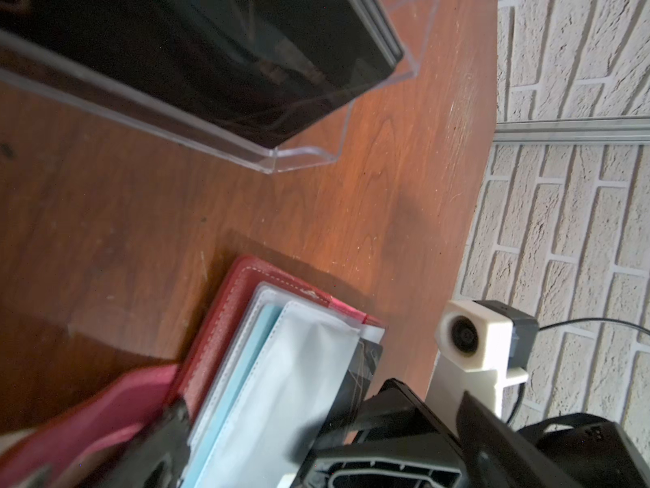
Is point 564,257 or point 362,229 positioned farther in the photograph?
point 564,257

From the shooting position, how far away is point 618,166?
0.527m

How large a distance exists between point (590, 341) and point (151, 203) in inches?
27.18

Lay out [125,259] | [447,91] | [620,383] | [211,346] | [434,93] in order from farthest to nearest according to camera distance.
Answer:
[620,383] > [447,91] > [434,93] > [211,346] > [125,259]

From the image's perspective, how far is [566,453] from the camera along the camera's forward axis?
0.169 metres

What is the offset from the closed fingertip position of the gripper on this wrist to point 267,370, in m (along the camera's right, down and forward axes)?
(-0.022, -0.006, 0.018)

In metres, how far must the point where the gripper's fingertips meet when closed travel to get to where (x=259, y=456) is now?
0.047

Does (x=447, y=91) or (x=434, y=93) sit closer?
(x=434, y=93)

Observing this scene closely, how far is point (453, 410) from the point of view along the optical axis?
16.8cm

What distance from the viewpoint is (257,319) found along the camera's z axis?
0.339ft

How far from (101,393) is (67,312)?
0.025 m

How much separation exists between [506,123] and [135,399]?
0.768 meters

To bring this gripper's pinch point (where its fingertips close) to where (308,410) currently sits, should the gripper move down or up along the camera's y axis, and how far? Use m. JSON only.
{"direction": "down", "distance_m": 0.020}

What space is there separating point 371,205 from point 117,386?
0.521ft

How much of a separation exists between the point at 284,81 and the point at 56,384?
0.089m

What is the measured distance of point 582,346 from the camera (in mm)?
492

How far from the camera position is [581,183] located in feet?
1.802

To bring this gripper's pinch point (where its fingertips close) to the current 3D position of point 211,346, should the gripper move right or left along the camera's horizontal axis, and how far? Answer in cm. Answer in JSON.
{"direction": "left", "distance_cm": 3.9}

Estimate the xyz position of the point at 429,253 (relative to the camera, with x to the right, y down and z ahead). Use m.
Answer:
(0.132, 0.012, 0.350)

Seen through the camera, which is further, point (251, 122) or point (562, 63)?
point (562, 63)

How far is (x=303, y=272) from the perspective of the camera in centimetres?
14.1

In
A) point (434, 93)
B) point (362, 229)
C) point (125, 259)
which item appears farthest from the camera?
point (434, 93)

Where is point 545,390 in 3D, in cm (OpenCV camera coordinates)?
(41.2, 25.5, 50.2)

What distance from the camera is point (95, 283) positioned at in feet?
0.230

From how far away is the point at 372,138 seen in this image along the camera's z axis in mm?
174

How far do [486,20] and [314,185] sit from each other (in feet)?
1.268

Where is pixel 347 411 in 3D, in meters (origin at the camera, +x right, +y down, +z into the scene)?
(0.012, 0.084, 0.144)
